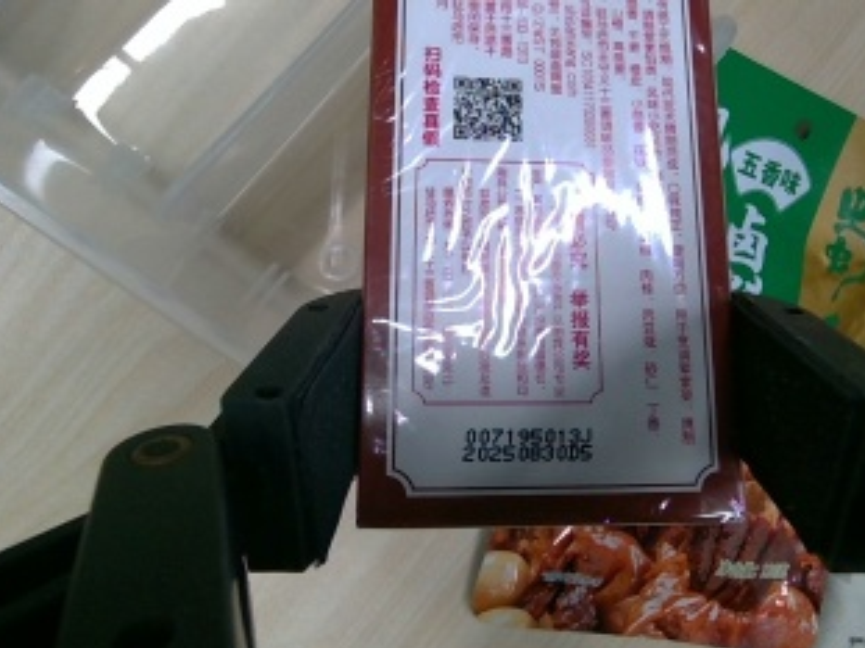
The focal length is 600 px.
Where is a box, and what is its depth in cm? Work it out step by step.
Pixel: (543, 251)
Endpoints: (365, 264), (724, 264)
Apparent size = 724 - 365 = 359 px
True size ≈ 5.3 cm
Depth = focal length * true size / apparent size = 600 * 5.3 / 359 = 8.9 cm
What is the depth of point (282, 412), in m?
0.065
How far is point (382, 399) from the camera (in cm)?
8.1
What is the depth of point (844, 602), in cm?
29.7
